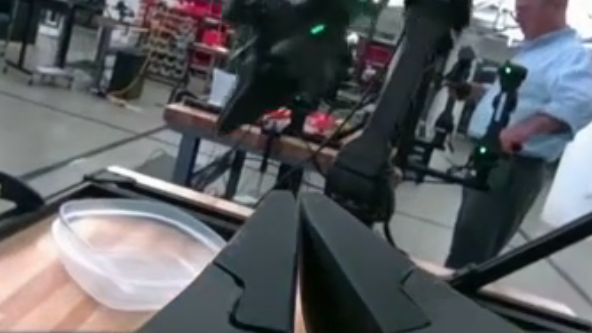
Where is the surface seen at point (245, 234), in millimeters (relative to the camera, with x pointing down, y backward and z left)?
(10, -86, 8)

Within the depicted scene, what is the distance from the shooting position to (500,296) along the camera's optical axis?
0.791 m

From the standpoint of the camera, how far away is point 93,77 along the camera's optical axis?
511.0 cm

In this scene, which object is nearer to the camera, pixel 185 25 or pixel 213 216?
pixel 213 216

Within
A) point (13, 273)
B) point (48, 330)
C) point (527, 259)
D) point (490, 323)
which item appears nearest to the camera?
point (490, 323)

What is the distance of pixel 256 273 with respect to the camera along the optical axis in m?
0.073

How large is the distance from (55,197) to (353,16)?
1.377ft

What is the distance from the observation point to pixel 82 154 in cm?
348.7

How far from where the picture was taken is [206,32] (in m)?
5.003

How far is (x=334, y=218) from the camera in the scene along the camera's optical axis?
0.307 ft

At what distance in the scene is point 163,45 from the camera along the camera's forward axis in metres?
5.021

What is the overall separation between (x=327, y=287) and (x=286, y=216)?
0.014 metres

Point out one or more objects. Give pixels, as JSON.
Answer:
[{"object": "person", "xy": [534, 100]}]

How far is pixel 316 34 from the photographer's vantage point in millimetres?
559

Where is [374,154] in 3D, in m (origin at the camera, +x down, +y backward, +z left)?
(-0.016, -0.733, -0.097)

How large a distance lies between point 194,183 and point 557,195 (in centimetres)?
327.9

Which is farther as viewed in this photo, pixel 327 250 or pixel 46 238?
pixel 46 238
